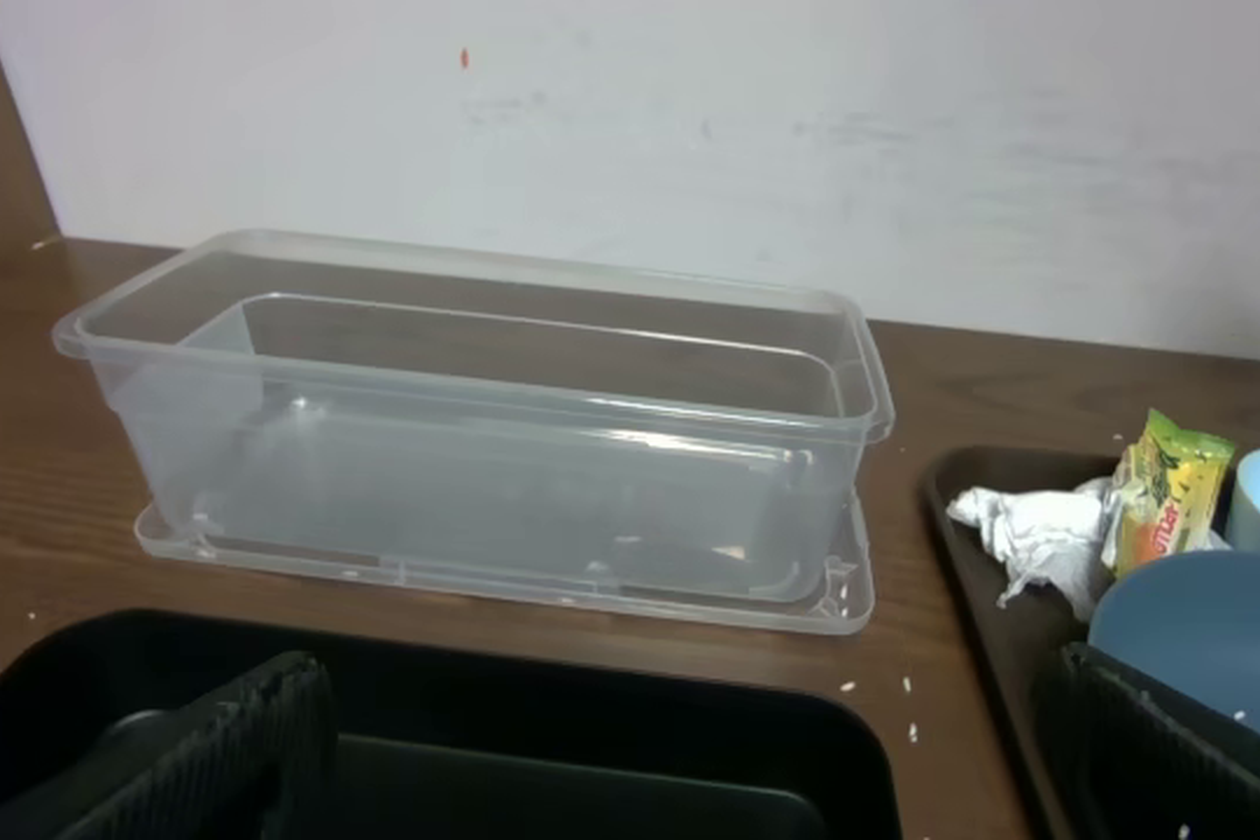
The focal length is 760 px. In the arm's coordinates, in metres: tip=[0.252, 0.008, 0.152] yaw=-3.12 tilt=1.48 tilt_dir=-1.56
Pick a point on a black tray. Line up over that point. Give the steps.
Black tray: pixel (495, 745)
Going straight down, the gripper lands: below the picture
Gap right in the picture ≈ -0.046 m
Gap up in the picture ≈ 0.100 m
Picture right, in the arm's axes = (cos(yaw), sin(yaw)) = (cos(-3.12), sin(-3.12)) = (-1.000, -0.022)
Picture up, in the arm's axes = (-sin(yaw), cos(yaw)) = (0.022, -1.000)
Move = gap right * picture right + gap up * picture up = -0.046 * (-1.000, -0.022) + 0.100 * (0.022, -1.000) = (0.048, -0.099) m
Target = tip + move = (0.252, 0.008) + (0.048, -0.099) = (0.300, -0.091) m
Distance to move = sqrt(0.048^2 + (-0.099)^2) = 0.110 m
Lined up before the move (within 0.02 m)? 0.110 >= 0.02, so no
